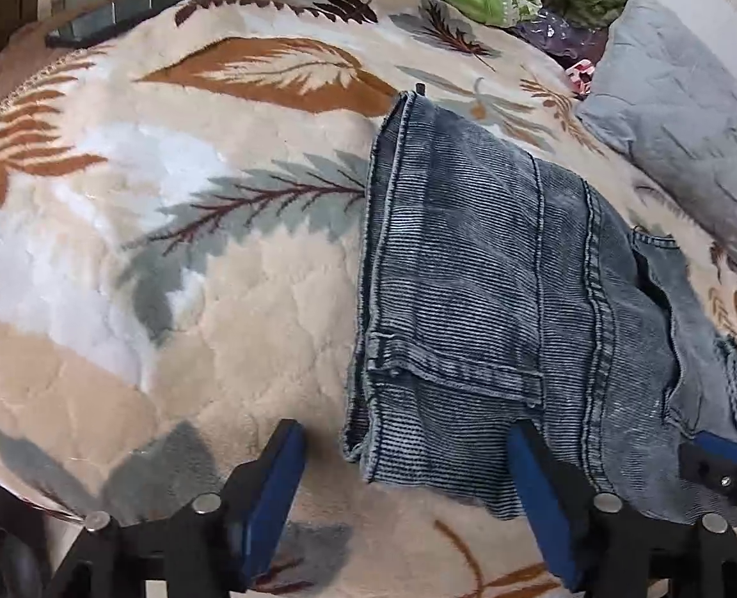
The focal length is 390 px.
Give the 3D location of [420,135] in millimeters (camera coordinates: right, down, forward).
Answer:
(21, -71, 158)

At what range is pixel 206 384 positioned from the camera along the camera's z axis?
118mm

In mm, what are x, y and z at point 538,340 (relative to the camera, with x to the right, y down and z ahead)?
(64, 15, 137)

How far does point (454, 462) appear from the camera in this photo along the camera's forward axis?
102mm

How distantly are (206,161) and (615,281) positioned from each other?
19.9 centimetres

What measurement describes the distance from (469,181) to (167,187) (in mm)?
124

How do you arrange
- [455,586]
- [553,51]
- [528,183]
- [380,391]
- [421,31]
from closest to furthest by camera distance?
[380,391], [455,586], [528,183], [421,31], [553,51]

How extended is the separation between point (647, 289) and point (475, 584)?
0.17m

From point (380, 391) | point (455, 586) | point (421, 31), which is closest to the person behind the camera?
point (380, 391)

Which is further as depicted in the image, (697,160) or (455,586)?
(697,160)

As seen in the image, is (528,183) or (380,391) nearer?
(380,391)

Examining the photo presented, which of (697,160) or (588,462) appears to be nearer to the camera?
(588,462)

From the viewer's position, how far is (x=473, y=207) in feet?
0.49

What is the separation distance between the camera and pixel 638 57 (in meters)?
0.42

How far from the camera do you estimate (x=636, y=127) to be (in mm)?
443

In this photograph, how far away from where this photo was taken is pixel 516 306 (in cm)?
13.9

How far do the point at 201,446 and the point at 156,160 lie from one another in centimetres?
11.8

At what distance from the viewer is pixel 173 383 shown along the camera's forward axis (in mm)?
114

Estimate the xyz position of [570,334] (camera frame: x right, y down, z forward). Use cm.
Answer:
(8.1, 1.3, 14.3)

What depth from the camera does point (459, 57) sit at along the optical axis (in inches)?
15.20

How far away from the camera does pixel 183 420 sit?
0.366 ft

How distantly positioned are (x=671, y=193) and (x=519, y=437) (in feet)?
2.11

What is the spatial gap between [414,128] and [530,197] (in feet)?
0.20
